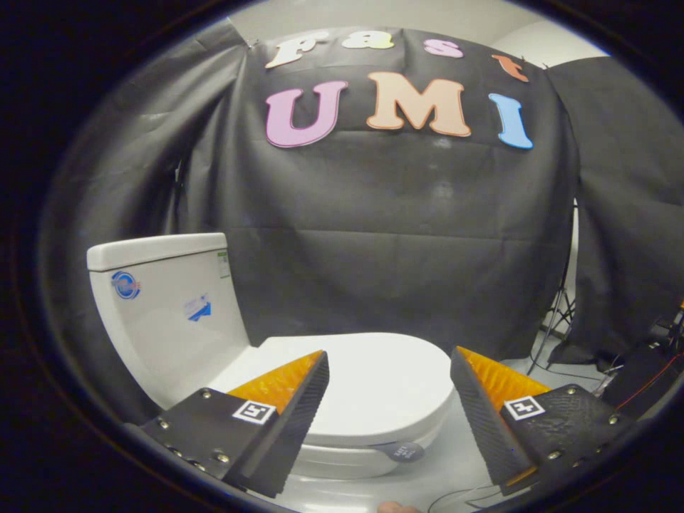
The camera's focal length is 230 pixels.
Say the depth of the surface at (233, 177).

About 28.8in

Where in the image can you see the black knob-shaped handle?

No black knob-shaped handle in view

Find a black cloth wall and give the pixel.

(428, 234)

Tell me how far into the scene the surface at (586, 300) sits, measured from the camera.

About 22.3in

